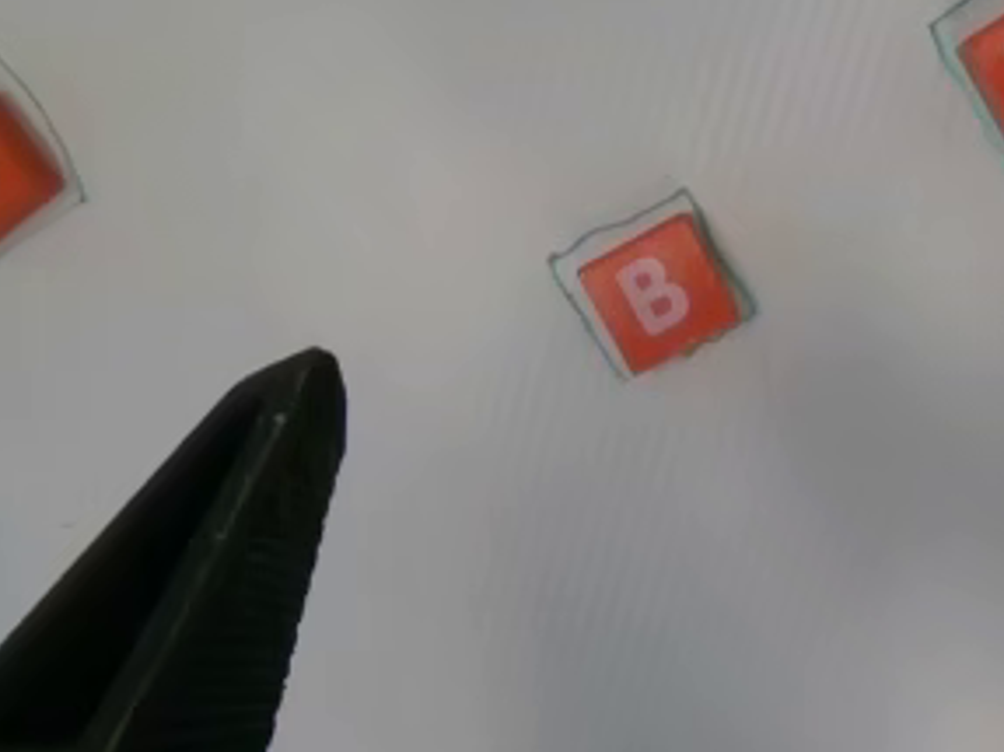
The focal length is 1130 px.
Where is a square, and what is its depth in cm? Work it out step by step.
Pixel: (641, 271)
Endpoints: (585, 323), (716, 249)
Apparent span = sqrt((716 - 585)**2 + (323 - 249)**2) = 150 px
Physical span ~ 3.6 cm
Distance from the camera = focal length * physical span / apparent span = 1130 * 3.6 / 150 = 27.1 cm
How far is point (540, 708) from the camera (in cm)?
30.8
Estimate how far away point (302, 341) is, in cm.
29.4
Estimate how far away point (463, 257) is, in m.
0.288
